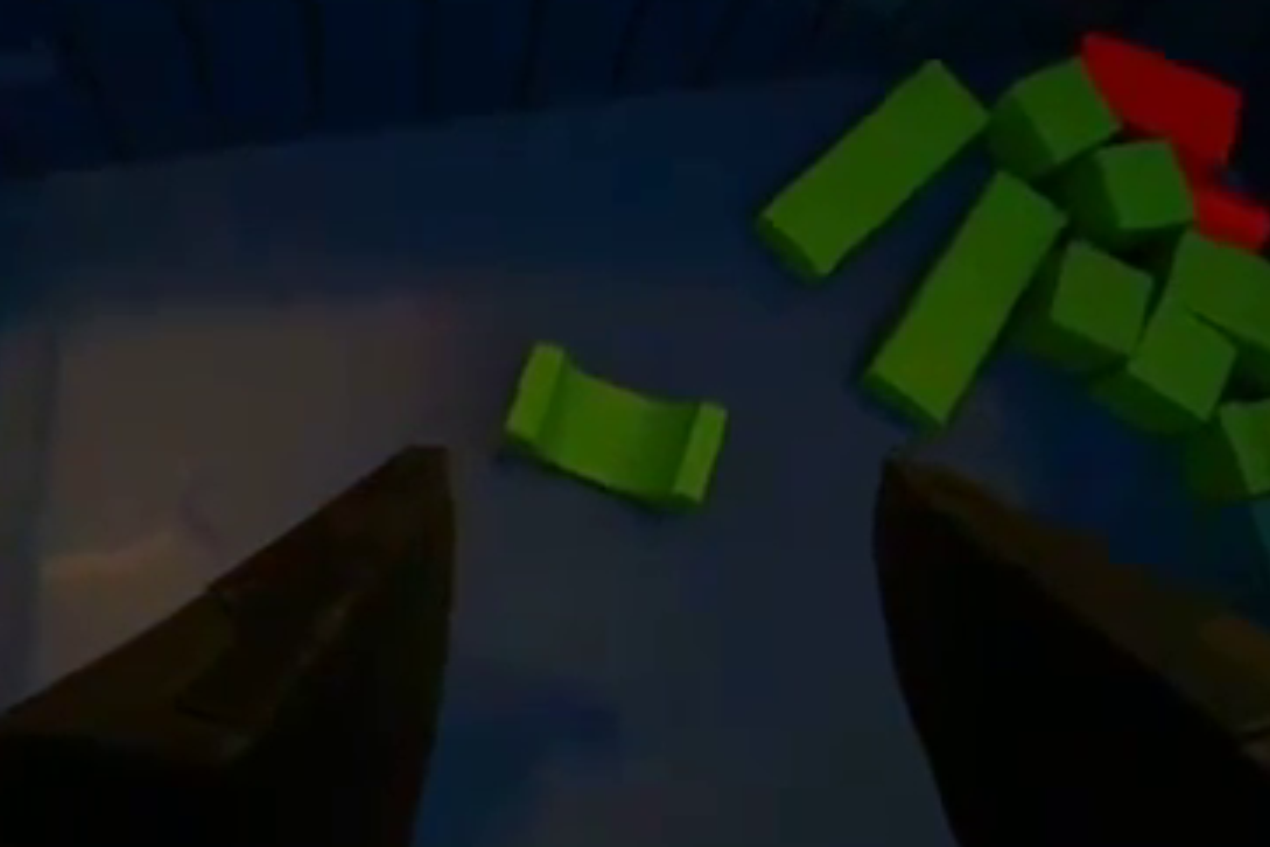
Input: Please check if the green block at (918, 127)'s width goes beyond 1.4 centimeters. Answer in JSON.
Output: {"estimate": true}
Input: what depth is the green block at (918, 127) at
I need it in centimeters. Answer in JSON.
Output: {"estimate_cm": 37.8}
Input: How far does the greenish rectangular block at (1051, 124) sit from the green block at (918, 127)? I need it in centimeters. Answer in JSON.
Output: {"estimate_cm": 4.3}
